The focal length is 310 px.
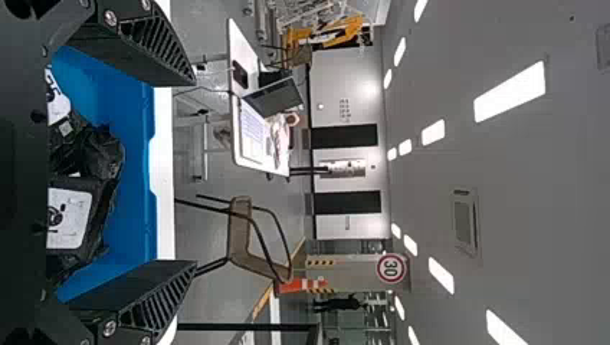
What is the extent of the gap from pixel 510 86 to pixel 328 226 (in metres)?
7.240

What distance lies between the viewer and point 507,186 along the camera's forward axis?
10.219 ft

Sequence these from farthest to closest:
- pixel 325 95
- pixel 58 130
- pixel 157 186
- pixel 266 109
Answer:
pixel 325 95 → pixel 266 109 → pixel 157 186 → pixel 58 130

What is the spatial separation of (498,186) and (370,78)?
6473 millimetres

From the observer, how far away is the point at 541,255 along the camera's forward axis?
260.6 centimetres

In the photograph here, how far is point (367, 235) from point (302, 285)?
5.114 metres

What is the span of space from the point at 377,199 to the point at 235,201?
7934 mm

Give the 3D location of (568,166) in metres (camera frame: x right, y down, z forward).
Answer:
(1.879, -0.036, 2.246)

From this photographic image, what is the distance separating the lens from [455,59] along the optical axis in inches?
170.60

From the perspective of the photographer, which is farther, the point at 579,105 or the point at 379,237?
the point at 379,237

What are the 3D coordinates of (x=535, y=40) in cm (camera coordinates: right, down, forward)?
(186.8, -107.8, 256.0)

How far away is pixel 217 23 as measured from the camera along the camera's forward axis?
297.3 cm

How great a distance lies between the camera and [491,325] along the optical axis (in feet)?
11.279

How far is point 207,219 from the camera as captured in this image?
2.562 metres

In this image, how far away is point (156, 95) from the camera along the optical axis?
0.599m

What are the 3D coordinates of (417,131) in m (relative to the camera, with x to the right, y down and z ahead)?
(2.232, -0.819, 6.452)

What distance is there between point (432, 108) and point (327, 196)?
4700mm

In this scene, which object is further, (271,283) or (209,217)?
(271,283)

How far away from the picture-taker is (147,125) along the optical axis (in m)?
0.452

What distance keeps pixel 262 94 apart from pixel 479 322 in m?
4.087

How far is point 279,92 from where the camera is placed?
1.364 m

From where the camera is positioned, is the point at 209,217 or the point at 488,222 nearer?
the point at 209,217

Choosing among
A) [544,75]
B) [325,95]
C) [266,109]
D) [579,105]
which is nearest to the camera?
[266,109]
